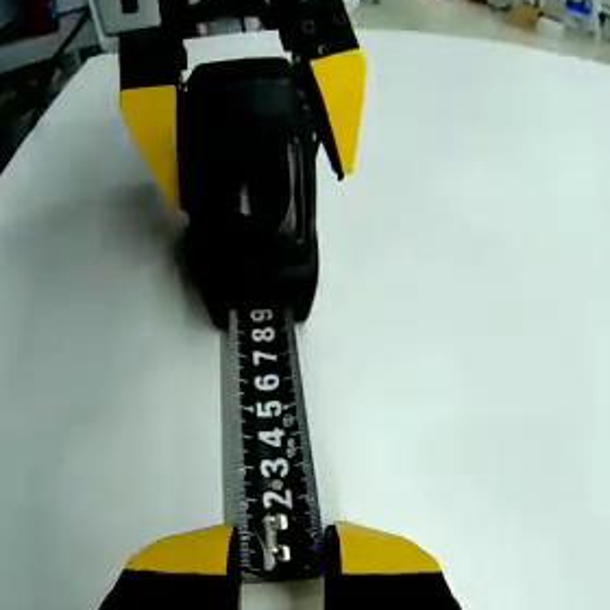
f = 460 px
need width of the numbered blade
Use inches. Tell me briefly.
Approximately 1.0 inches.

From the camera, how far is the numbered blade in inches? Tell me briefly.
Close to 4.7 inches.

